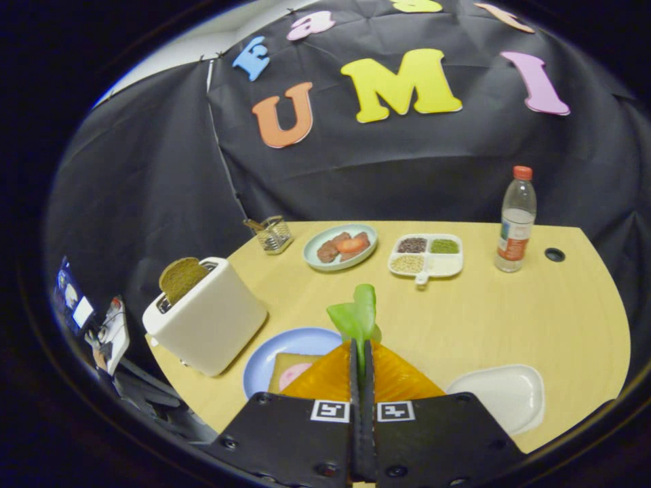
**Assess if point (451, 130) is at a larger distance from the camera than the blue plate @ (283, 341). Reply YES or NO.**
YES

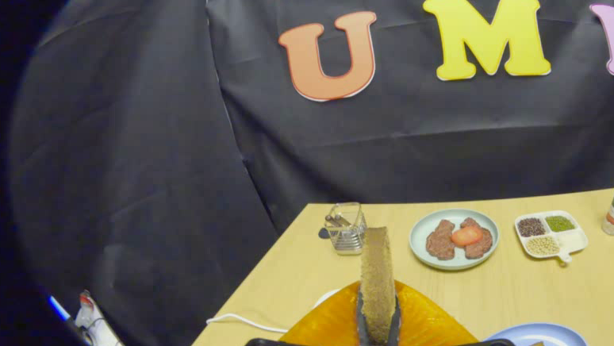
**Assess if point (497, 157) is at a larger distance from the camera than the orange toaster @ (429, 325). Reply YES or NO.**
YES

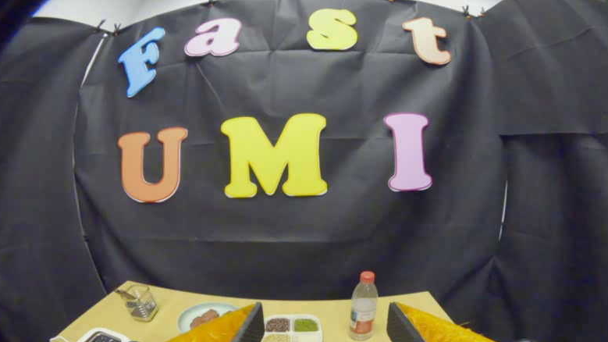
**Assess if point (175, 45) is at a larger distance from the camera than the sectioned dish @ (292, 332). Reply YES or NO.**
YES

